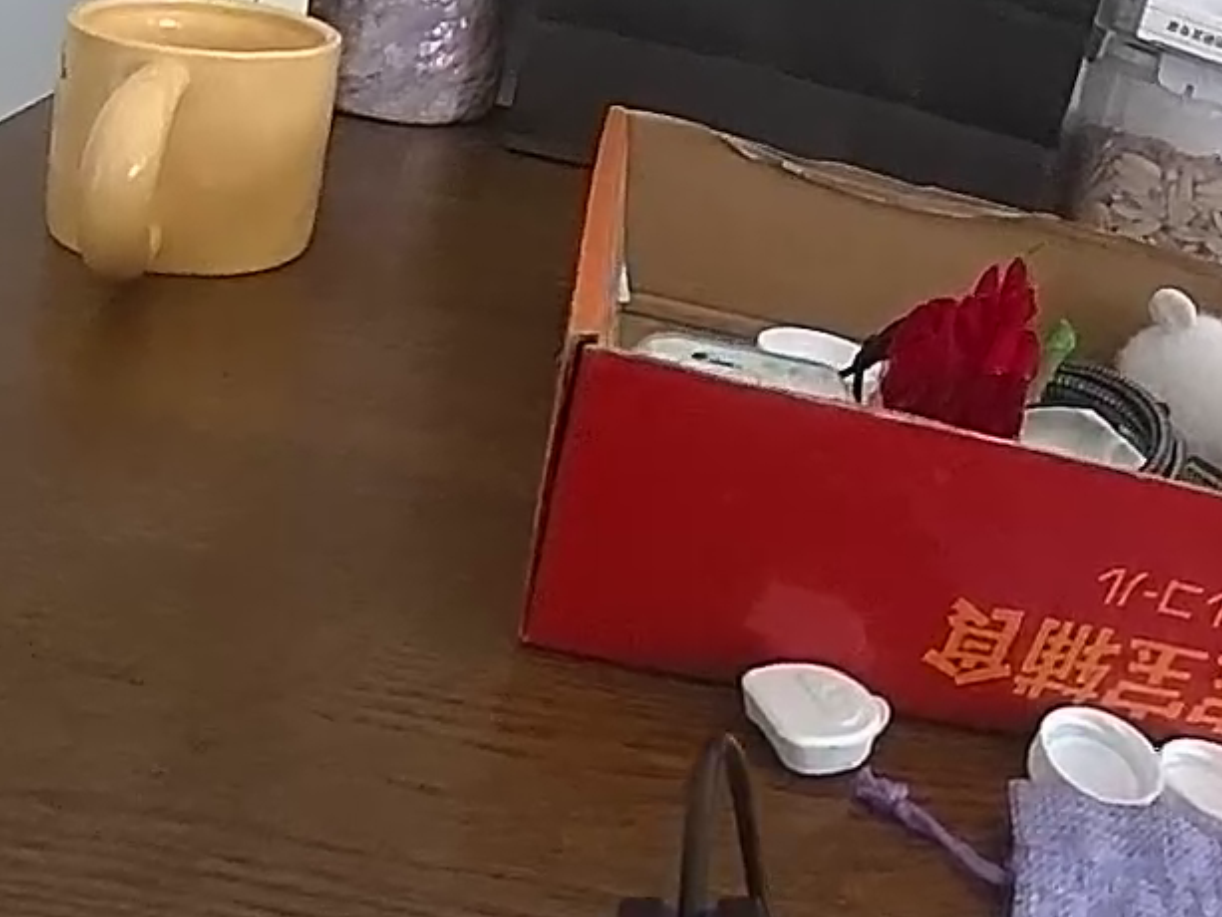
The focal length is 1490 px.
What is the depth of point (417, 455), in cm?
38.8
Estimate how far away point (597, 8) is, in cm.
65.2
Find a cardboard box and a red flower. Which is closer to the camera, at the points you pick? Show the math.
Cardboard box: at (718, 529), depth ≈ 30.1 cm
Red flower: at (961, 357), depth ≈ 35.5 cm
Depths: 30.1 < 35.5
Closer to the camera: cardboard box
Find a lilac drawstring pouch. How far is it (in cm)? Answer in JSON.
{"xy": [1139, 908], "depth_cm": 27.4}
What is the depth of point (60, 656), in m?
0.278
